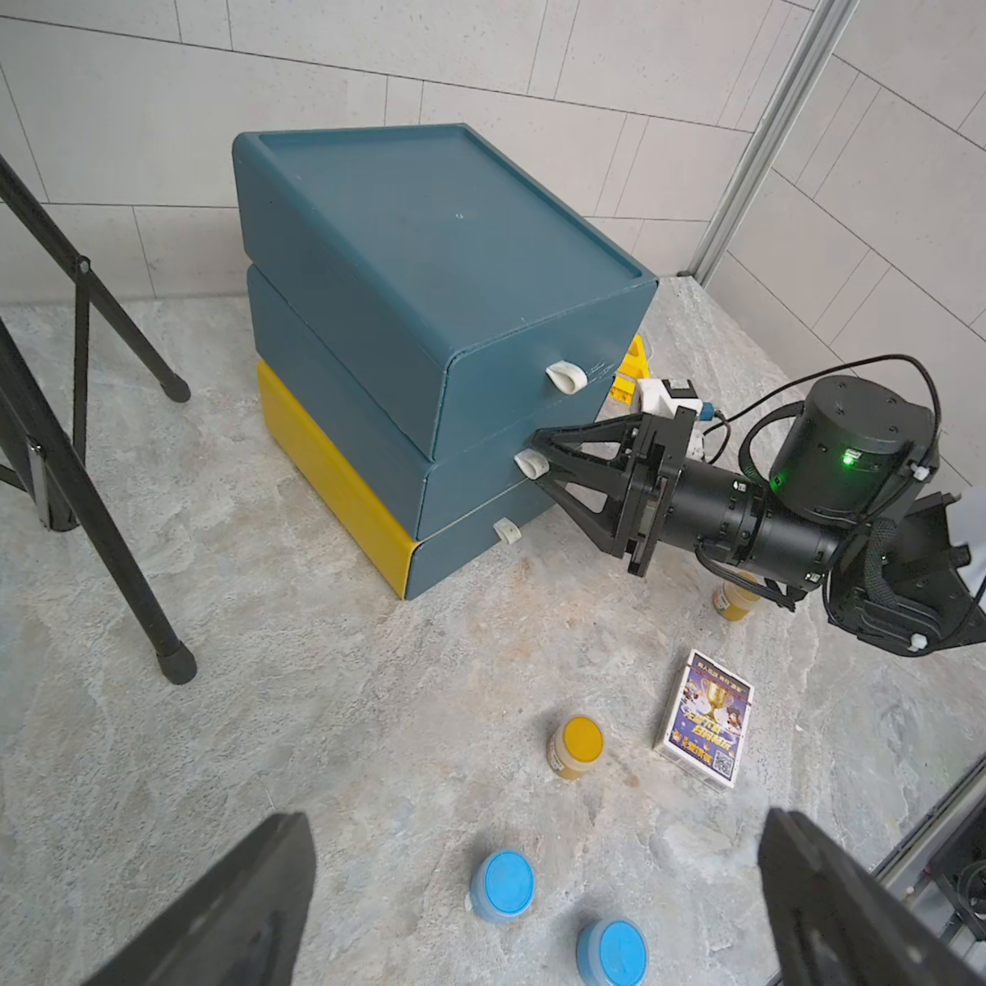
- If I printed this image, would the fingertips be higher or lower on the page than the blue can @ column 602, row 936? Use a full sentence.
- In the image, the fingertips appear higher than the blue can @ column 602, row 936.
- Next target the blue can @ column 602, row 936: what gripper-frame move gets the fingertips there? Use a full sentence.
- The displacement from the fingertips to the blue can @ column 602, row 936 in the end-effector frame is 36 millimetres right, 256 millimetres down and 118 millimetres forward.
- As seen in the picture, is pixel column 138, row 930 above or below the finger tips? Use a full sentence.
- In the picture, pixel column 138, row 930 is below the finger tips.
